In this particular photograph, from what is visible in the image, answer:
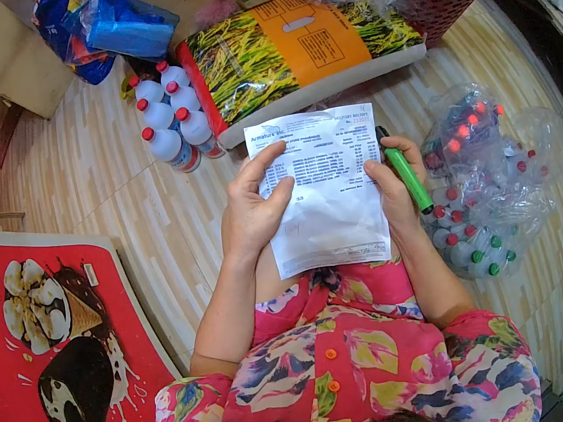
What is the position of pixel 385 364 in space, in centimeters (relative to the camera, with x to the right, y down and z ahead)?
(10.6, 16.3, 23.2)

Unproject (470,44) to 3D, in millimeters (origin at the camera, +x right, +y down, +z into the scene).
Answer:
(770, -692, 734)

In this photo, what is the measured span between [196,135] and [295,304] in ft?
1.50

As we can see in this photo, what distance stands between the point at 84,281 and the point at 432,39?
1299mm

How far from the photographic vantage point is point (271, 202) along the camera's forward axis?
0.30 metres

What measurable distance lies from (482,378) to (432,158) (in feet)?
2.15

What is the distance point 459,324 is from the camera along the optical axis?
267 millimetres

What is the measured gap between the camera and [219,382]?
28.1 centimetres

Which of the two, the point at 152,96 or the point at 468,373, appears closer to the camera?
the point at 468,373

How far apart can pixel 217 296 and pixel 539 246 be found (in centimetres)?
111.1

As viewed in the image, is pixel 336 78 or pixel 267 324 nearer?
pixel 267 324

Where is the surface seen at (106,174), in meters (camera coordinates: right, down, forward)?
(-0.663, -0.130, 0.845)

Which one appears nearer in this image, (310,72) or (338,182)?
(338,182)

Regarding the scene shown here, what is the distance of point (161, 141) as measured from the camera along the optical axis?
1.984ft

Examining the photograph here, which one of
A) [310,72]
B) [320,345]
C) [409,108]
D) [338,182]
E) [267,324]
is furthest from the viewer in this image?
[409,108]

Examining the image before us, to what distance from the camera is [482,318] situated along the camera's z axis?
243mm

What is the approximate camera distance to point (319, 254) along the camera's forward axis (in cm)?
37.3

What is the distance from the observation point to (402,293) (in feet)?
1.21

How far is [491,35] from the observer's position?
0.72m

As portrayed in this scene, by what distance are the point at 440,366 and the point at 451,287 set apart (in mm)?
153

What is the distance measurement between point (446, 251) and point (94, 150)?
1273 millimetres

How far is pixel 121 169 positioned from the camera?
0.84 metres

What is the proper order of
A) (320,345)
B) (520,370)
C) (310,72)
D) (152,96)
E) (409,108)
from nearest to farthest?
(520,370) → (320,345) → (310,72) → (152,96) → (409,108)
